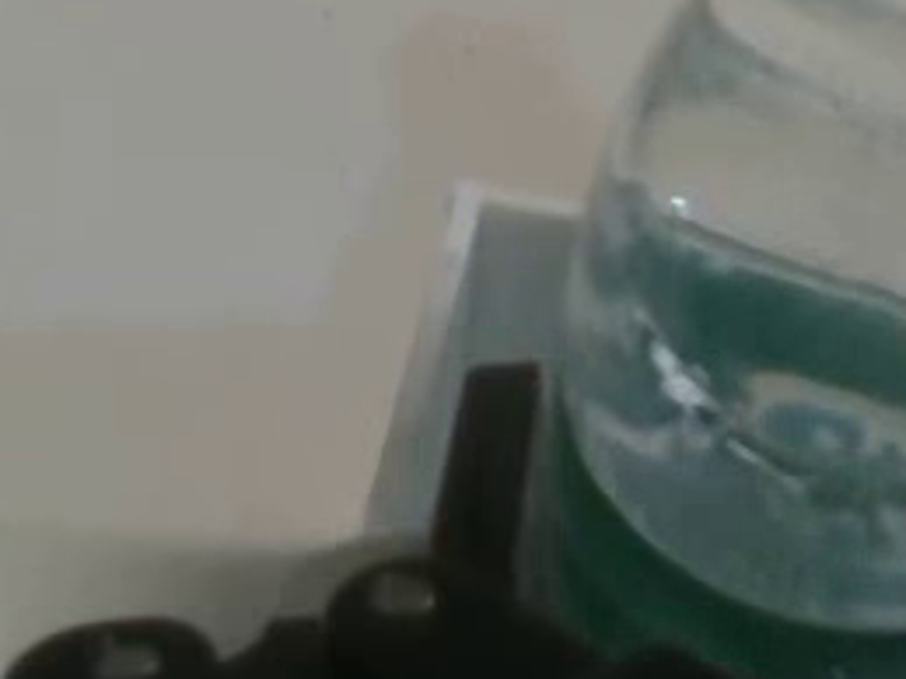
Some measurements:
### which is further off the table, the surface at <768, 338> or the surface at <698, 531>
surface at <768, 338>

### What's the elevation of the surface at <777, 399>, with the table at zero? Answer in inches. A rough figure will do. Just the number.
5

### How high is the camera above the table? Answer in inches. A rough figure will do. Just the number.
11

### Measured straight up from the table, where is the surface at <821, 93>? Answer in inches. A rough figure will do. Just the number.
6

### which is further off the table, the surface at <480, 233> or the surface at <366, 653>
surface at <366, 653>

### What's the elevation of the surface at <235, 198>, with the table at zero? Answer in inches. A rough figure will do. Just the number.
0

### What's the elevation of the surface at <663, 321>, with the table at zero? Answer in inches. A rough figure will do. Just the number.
5

